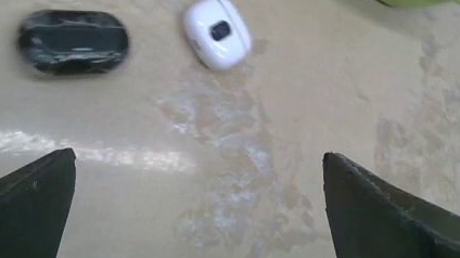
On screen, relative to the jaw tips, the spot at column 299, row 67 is higher.
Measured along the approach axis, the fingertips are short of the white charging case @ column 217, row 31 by 15.4 centimetres.
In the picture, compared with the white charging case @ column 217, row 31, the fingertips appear lower.
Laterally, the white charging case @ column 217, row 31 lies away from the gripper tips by 0.7 centimetres right.
